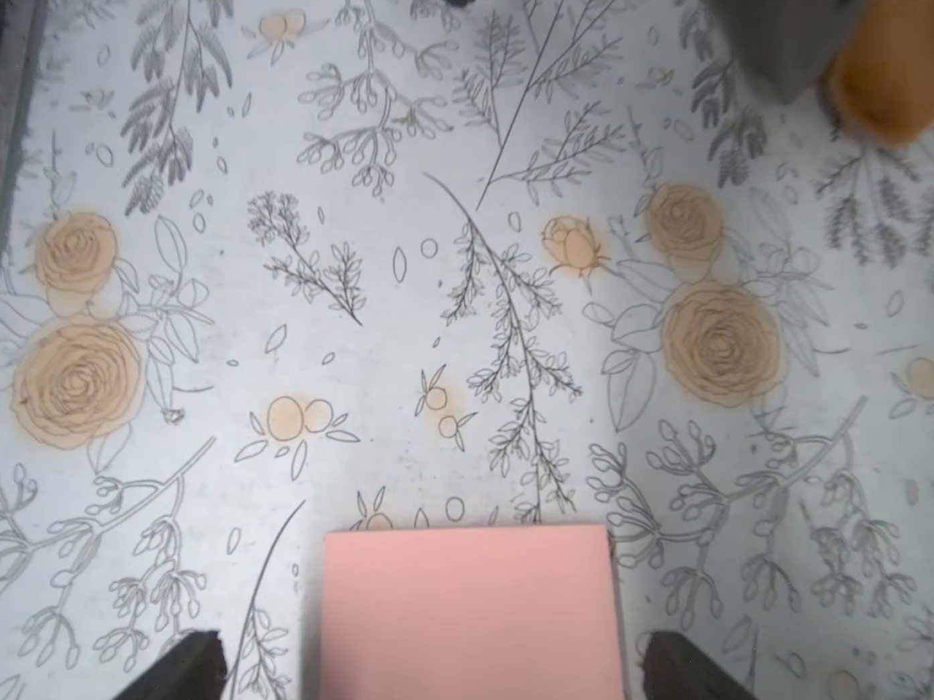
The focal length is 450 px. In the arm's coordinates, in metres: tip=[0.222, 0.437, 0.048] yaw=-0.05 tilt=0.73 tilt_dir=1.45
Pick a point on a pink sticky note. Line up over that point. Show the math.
Pink sticky note: pixel (469, 653)
Spot straight below the gripper: (430, 632)
Offset right in the image ≈ 0.010 m
Offset up in the image ≈ -0.004 m
Image right, in the arm's axes = (cos(yaw), sin(yaw)) = (cos(-0.05), sin(-0.05)) = (0.999, -0.050)
Image up, in the arm's axes = (-sin(yaw), cos(yaw)) = (0.050, 0.999)
Move = offset right × image right + offset up × image up = 0.010 × (0.999, -0.050) + (-0.004) × (0.050, 0.999) = (0.010, -0.004) m
Target = tip + move = (0.222, 0.437) + (0.010, -0.004) = (0.232, 0.433) m
Length of the move = √(0.010² + (-0.004)²) = 0.011 m
Lined up already (within 0.02 m)? 0.011 < 0.02, so yes
